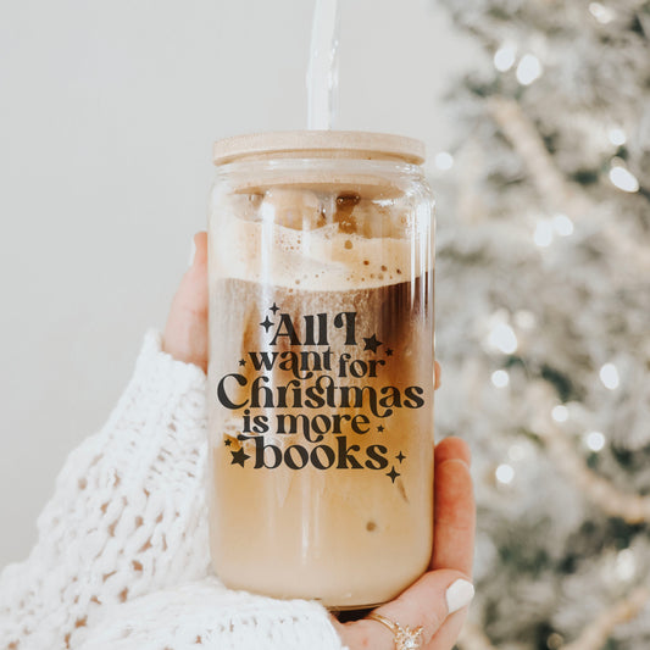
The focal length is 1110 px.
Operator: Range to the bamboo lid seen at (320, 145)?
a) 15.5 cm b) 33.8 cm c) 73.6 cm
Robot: b)
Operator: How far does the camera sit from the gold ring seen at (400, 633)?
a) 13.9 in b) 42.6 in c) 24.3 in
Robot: a)
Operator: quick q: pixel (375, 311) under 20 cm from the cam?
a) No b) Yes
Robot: a)
